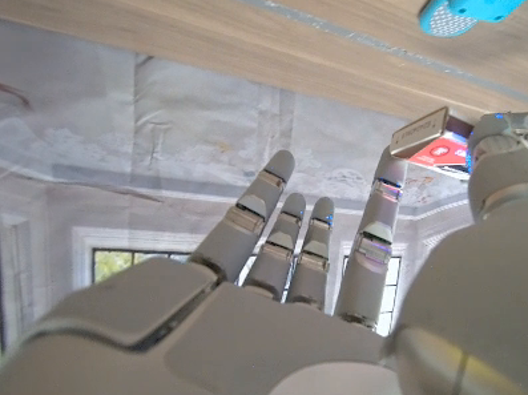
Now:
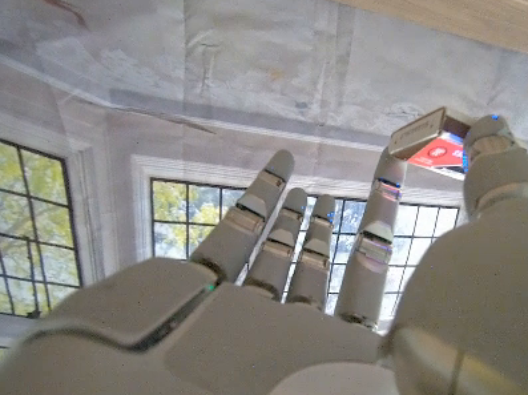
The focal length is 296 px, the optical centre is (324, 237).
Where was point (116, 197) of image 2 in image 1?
[53, 269]
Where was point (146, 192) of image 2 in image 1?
[88, 262]
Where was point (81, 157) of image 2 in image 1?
[15, 231]
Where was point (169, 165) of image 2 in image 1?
[114, 235]
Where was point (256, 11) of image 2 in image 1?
[203, 94]
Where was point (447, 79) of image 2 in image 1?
[380, 148]
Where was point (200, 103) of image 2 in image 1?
[148, 174]
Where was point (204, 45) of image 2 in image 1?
[153, 123]
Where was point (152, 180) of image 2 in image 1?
[94, 250]
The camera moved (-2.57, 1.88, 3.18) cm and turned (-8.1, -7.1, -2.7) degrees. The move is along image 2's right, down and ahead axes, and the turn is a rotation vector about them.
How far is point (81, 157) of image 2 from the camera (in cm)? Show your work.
In image 1: (15, 231)
Lens distortion: small, but non-square pixels can throw off triangulation
Estimated depth ≈ 44.4 cm
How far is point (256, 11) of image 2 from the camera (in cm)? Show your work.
In image 1: (203, 94)
Lens distortion: small, but non-square pixels can throw off triangulation
Estimated depth ≈ 45.0 cm
